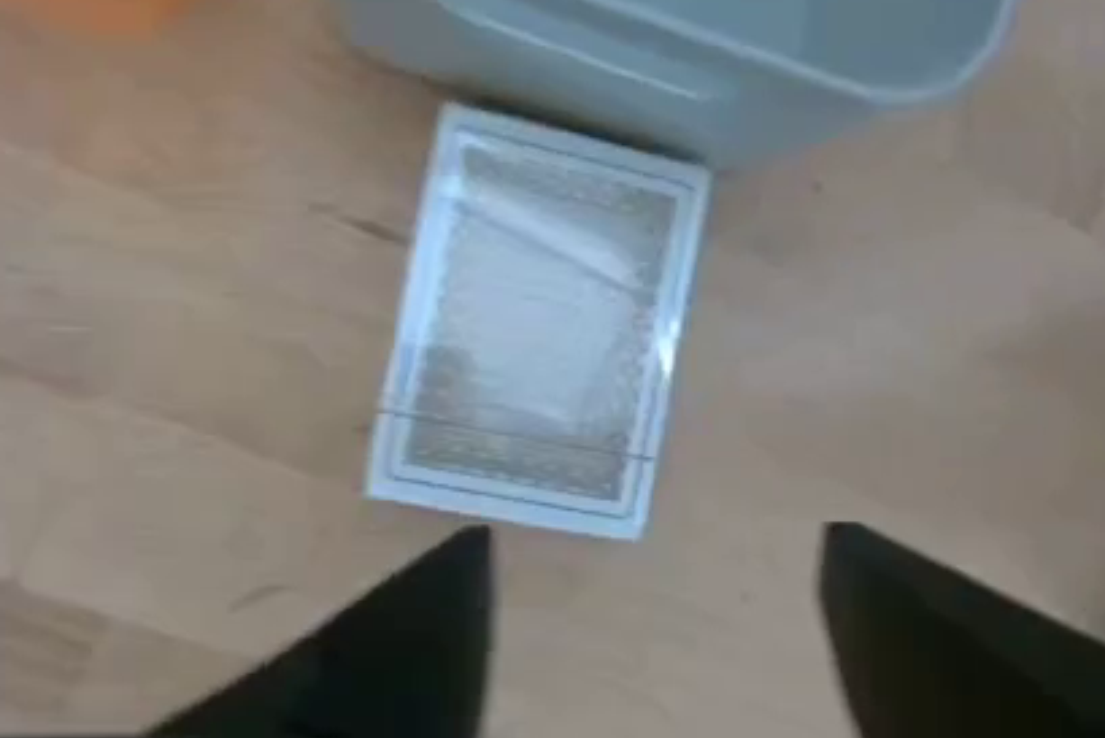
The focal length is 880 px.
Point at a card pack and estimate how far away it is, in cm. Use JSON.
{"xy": [544, 347], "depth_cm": 23.0}
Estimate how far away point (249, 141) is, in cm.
21.3
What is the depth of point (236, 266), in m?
0.213
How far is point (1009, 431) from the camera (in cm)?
26.4
